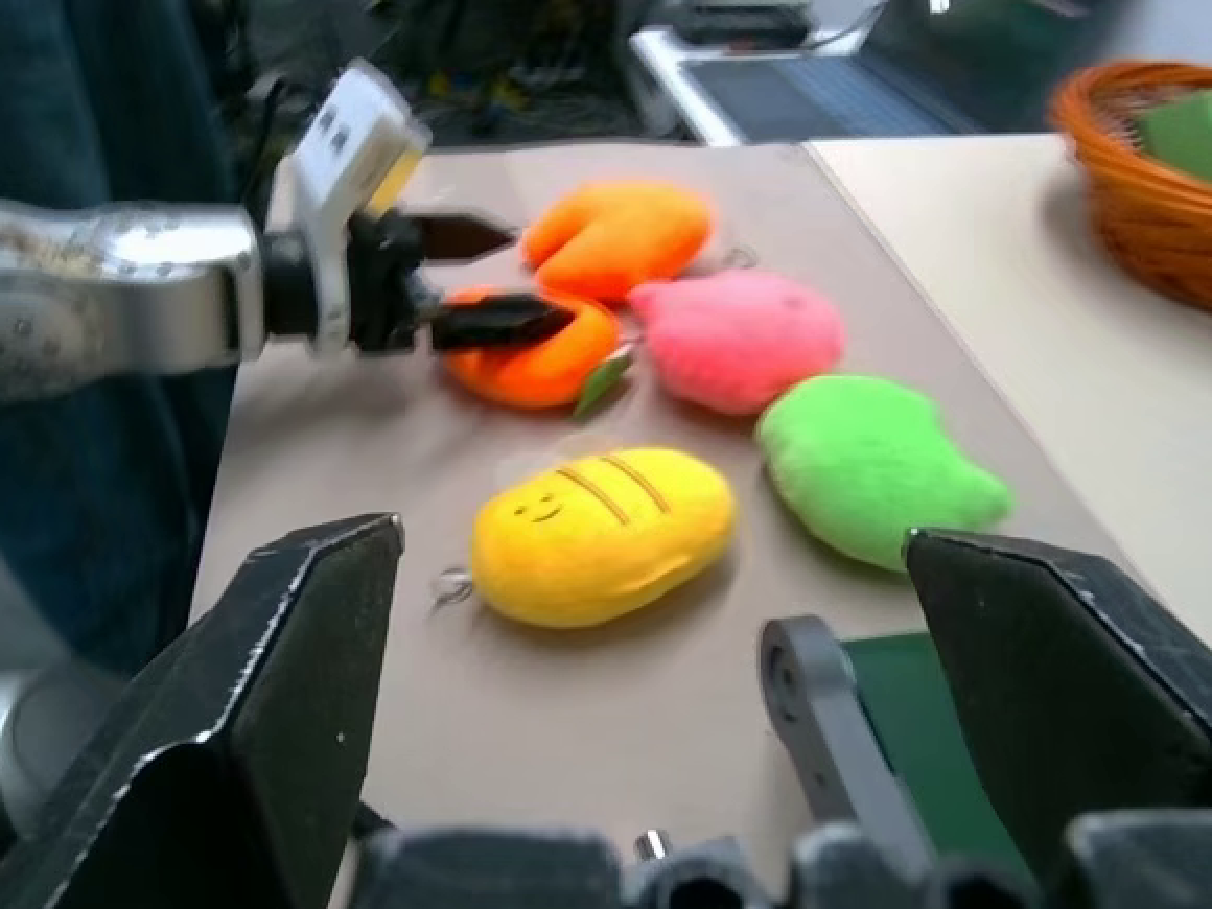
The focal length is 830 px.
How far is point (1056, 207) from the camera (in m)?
0.59
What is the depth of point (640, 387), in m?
0.43
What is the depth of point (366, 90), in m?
0.33
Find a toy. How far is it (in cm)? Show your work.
Location: (594, 538)
Edge pixels: (475, 585), (728, 487)
Apparent size = sqrt((728 - 475)^2 + (585 - 487)^2) = 271 px
Physical size ≈ 10.4 cm
Depth = focal length * physical size / apparent size = 830 * 10.4 / 271 = 31.9 cm
